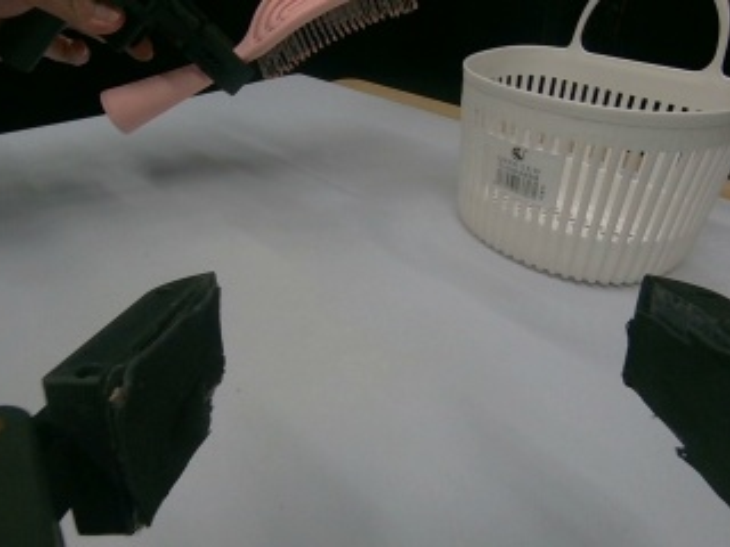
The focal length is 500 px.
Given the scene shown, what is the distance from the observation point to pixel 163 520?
171 millimetres

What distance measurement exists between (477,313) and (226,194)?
21.8 cm

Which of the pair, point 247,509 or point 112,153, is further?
point 112,153

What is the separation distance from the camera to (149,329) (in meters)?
0.070

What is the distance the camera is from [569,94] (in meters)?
0.339

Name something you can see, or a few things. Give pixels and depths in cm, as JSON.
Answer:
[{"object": "basket", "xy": [607, 172], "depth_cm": 24.1}, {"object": "brush", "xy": [284, 33], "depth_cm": 31.8}]

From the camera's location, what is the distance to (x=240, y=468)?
0.615ft

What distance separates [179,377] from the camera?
2.90 inches

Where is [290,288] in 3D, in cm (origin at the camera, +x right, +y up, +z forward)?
(-4.2, -0.8, 28.2)

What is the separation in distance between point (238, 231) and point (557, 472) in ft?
0.788

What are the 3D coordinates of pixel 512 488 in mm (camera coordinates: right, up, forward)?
(54, -78, 179)

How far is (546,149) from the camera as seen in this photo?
249mm

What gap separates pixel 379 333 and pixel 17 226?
27.1cm

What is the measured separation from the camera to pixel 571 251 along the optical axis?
27.1cm

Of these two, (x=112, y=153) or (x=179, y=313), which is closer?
(x=179, y=313)

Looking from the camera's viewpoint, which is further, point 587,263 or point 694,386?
point 587,263

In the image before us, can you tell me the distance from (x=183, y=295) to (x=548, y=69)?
0.338 metres

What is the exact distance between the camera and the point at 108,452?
62 millimetres
